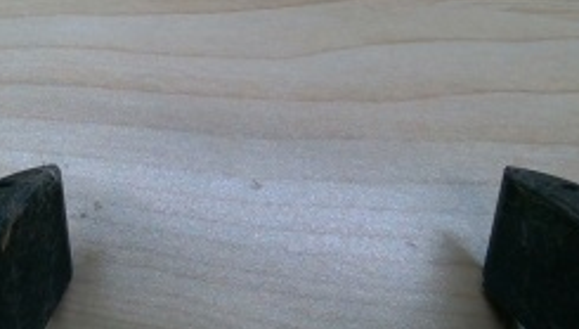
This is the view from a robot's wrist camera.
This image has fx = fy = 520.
[INFO] the point at (554, 301) camera depth: 8cm
[INFO] the point at (223, 5) observed depth: 14cm
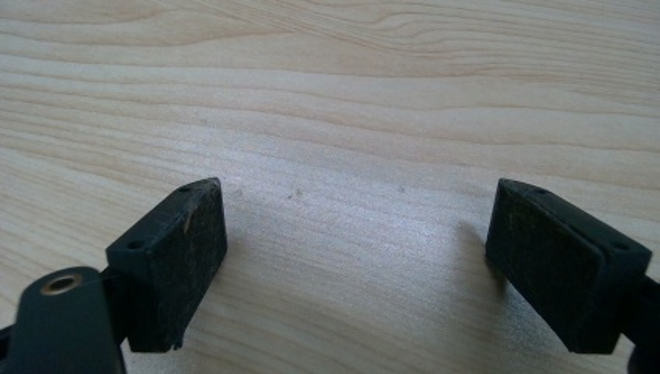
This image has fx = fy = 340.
[INFO] the point at (396, 156) camera depth: 12cm
[INFO] the point at (497, 195) observed depth: 9cm
